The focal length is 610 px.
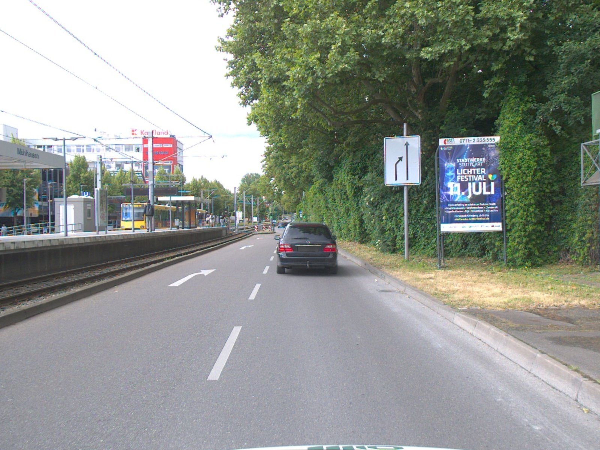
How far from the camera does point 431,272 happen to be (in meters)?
16.0

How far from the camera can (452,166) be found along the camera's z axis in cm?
1770

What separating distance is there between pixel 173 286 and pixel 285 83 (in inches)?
343

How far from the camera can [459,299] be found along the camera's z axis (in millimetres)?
10584

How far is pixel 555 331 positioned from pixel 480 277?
24.2ft

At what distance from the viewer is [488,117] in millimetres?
22274

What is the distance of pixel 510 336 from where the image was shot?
7.11 metres

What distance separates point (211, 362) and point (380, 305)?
195 inches

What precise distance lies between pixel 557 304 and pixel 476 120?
1333 cm

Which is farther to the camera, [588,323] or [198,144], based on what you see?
[198,144]

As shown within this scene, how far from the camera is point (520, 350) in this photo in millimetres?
6731

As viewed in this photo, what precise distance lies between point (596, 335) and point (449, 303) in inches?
128

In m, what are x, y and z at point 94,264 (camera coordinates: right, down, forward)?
(-8.33, 1.51, 24.89)

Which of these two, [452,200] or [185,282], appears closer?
[185,282]

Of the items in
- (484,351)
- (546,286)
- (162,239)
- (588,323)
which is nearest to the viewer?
(484,351)

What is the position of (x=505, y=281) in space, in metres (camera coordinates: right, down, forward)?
(4.62, 1.22, 13.47)

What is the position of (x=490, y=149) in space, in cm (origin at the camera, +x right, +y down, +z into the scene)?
(556, -212, 1748)

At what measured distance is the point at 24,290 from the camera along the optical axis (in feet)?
51.6

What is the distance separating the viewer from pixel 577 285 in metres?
11.9

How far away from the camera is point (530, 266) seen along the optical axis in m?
17.2

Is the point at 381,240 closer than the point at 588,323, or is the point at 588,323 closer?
the point at 588,323

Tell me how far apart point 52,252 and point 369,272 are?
36.7 ft

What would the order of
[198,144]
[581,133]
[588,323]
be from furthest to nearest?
1. [198,144]
2. [581,133]
3. [588,323]
